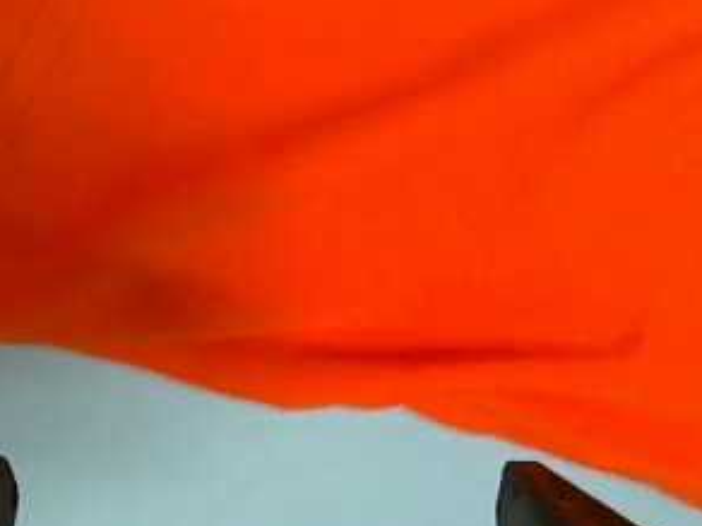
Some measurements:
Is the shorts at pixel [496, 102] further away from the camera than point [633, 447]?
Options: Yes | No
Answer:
No
